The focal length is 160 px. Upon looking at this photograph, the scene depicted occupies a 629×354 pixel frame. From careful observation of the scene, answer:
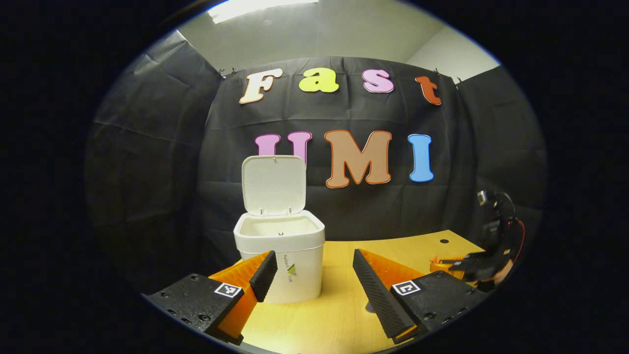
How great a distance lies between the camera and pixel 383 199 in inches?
28.27

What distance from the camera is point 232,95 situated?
2.601ft

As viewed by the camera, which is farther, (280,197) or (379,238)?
(379,238)

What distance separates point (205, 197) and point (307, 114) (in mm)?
826

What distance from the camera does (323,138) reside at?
0.72 meters

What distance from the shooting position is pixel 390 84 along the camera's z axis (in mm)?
647

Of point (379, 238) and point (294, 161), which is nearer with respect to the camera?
point (294, 161)

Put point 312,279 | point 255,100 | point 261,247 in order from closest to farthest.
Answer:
point 261,247 → point 312,279 → point 255,100

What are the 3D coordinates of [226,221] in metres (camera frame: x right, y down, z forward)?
(-0.527, 0.289, 0.791)

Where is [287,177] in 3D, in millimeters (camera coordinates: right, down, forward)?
(-79, -5, 438)

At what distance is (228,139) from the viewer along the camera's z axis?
79.0 centimetres

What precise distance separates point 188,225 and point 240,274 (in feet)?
3.14

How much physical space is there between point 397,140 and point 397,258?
2.041 feet

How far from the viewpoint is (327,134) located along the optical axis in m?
0.68

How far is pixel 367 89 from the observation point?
68.2cm

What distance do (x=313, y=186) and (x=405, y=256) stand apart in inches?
22.70

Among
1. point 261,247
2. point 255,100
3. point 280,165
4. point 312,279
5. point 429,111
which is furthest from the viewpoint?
point 255,100

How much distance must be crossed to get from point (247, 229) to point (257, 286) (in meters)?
0.33

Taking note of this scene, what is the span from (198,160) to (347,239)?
1.05 meters

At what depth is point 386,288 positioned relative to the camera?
0.07m

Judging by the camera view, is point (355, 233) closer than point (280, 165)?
No

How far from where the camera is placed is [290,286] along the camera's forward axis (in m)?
0.29

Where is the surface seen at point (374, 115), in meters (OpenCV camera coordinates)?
(0.300, -0.359, 0.681)
